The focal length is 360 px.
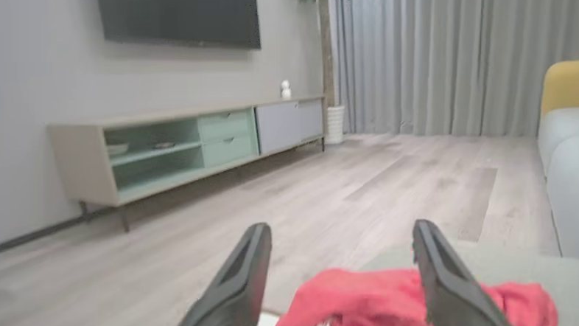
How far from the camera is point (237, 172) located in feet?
9.257

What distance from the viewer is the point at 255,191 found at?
227.5 centimetres

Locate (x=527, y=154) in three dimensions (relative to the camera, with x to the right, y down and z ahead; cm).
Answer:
(187.7, -8.0, 262.1)

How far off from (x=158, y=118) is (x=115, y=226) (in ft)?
1.933

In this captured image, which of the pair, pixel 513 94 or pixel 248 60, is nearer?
pixel 248 60

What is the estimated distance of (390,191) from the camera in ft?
6.616

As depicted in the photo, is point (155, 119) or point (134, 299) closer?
point (134, 299)

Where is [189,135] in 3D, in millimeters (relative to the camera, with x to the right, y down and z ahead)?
(-558, -151, 2166)

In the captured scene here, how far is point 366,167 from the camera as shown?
263.9 centimetres

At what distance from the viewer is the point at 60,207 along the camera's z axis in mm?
1945

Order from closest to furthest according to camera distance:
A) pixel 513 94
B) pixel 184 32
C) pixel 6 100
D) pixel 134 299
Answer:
pixel 134 299
pixel 6 100
pixel 184 32
pixel 513 94

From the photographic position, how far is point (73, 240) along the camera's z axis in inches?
70.47

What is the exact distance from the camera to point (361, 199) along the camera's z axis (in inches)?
76.14

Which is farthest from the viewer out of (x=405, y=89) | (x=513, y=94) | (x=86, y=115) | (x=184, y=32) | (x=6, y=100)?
(x=405, y=89)

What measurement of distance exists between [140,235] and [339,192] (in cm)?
105.0

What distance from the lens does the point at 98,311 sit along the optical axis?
3.754ft

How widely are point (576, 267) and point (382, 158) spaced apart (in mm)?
2530

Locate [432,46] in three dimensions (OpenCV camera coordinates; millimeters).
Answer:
(1501, -1221, 3727)

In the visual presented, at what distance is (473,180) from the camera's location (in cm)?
208.9

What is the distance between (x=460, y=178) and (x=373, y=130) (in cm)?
219.0

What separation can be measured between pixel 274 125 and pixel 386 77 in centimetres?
197.4

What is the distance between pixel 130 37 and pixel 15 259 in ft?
3.982
